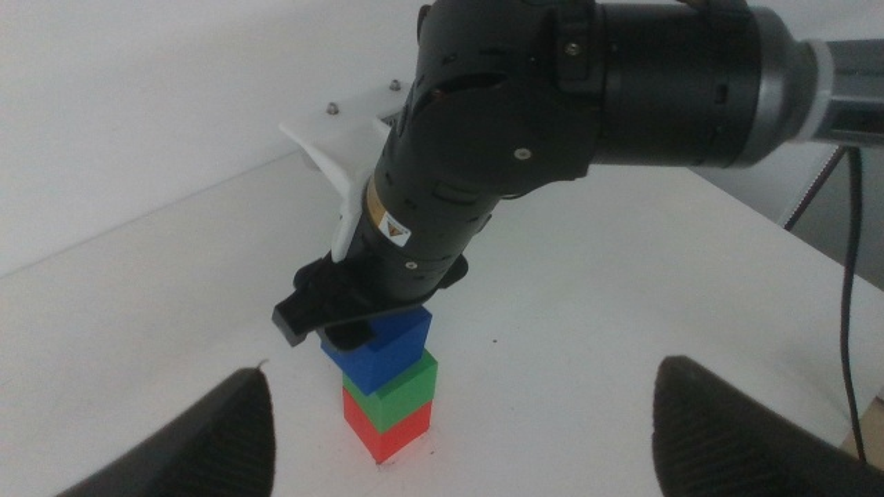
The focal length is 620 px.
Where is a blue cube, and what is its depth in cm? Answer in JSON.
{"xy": [376, 363], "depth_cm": 39.6}
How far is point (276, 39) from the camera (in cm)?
64.4
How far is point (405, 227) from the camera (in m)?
0.278
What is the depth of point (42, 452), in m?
0.489
